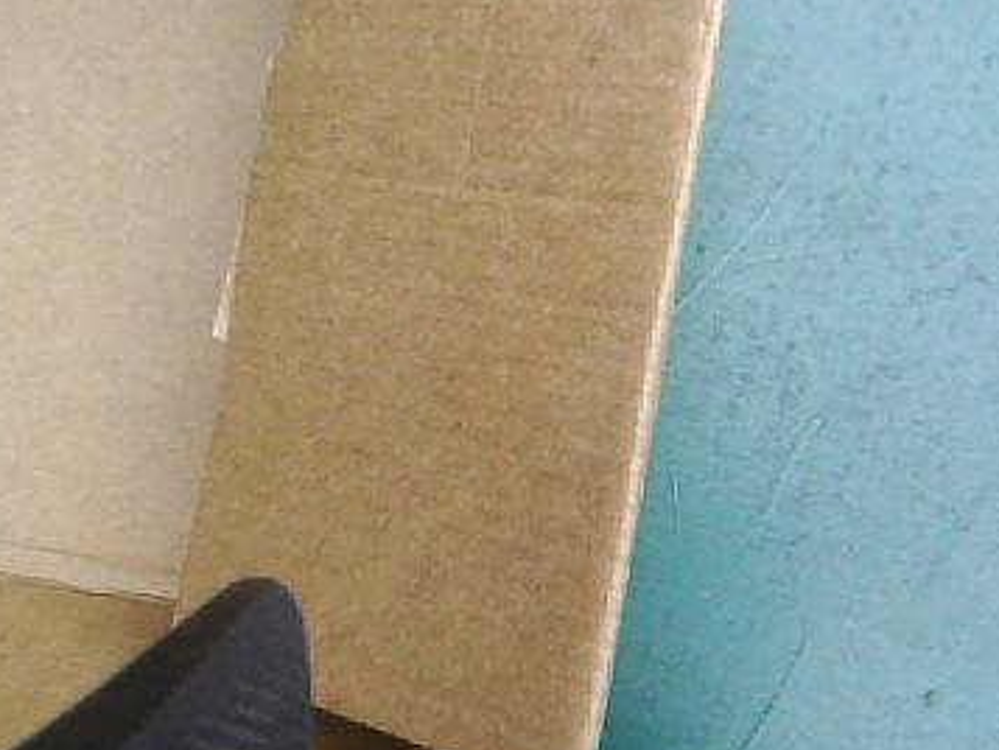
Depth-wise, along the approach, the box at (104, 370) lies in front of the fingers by 0.188 m.
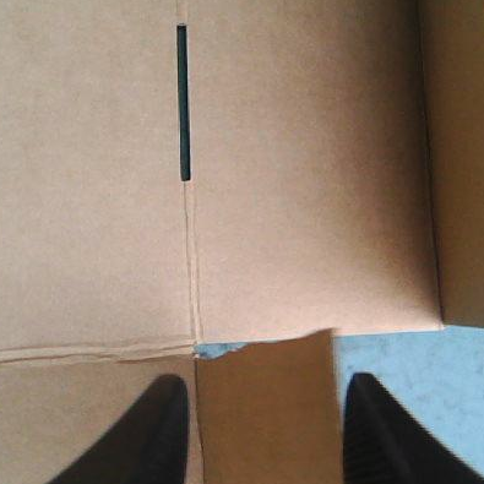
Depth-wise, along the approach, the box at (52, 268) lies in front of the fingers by 0.088 m.
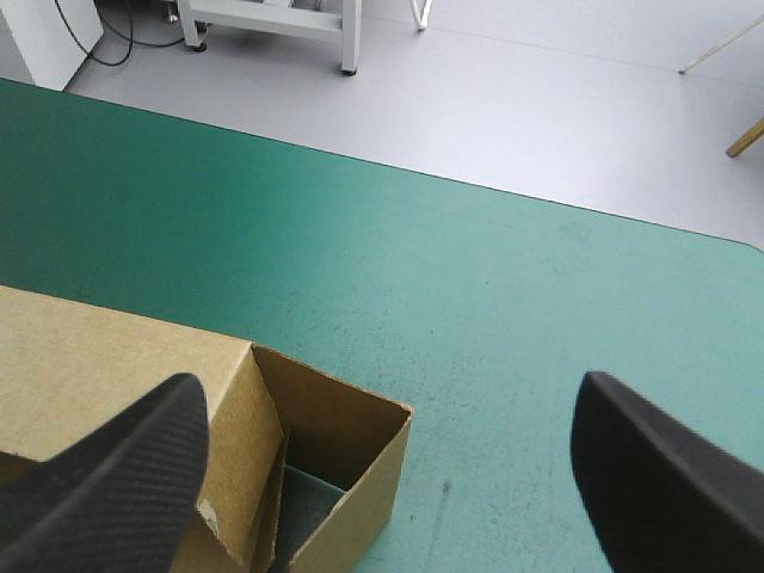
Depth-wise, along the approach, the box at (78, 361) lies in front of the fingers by 0.184 m.
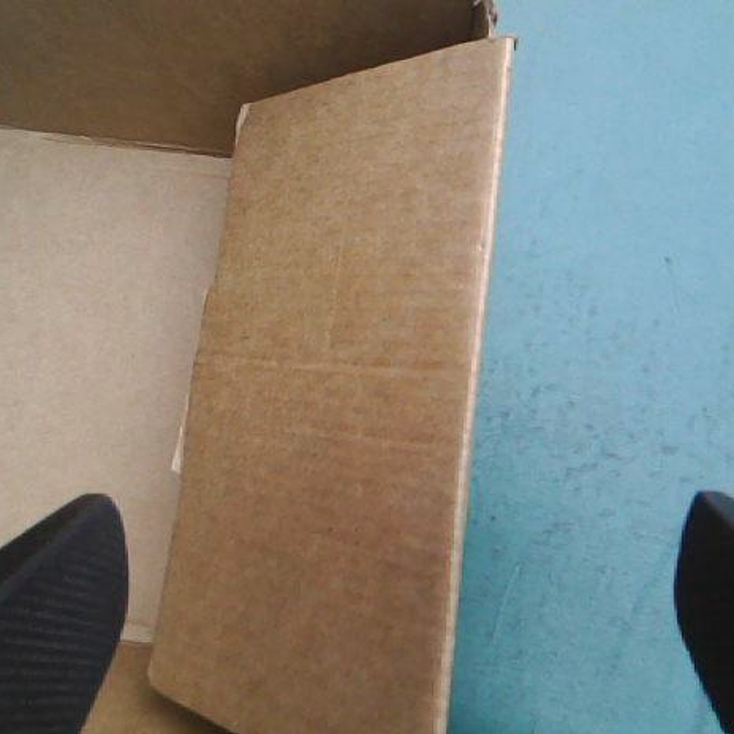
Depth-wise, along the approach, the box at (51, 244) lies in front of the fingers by 0.191 m.
